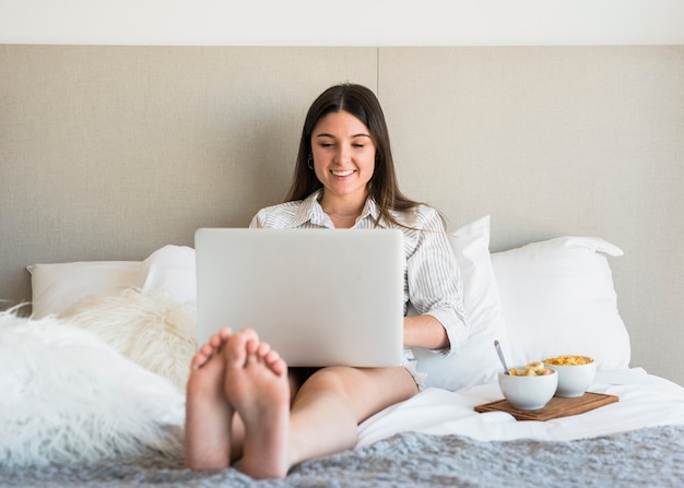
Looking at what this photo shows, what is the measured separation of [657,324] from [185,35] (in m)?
1.80

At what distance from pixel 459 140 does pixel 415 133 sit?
0.14 metres

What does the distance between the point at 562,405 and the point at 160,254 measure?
116cm

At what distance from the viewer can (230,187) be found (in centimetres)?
266

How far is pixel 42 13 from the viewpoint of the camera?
2645mm

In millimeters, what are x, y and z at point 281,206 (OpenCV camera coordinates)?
(-177, -109, 2414)

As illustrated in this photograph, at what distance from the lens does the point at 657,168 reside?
2682 millimetres

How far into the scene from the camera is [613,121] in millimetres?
2680

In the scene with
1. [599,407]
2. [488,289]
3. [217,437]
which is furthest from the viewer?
[488,289]

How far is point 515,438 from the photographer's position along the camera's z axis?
64.7 inches

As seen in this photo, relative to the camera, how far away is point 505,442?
149 cm

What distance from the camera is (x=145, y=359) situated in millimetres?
1825

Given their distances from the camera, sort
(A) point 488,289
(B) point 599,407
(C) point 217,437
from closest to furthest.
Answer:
1. (C) point 217,437
2. (B) point 599,407
3. (A) point 488,289

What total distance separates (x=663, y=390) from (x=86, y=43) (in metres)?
2.01

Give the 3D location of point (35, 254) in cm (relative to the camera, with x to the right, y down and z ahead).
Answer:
(-97, 3, 262)

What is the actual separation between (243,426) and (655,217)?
176cm

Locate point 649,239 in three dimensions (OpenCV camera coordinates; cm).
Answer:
(100, -1, 268)

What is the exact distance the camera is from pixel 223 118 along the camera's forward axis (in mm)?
2660

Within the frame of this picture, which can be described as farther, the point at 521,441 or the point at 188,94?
the point at 188,94

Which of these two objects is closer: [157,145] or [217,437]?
[217,437]

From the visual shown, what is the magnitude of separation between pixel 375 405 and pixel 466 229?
821 millimetres

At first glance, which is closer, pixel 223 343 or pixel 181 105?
pixel 223 343

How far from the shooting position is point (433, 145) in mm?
2670
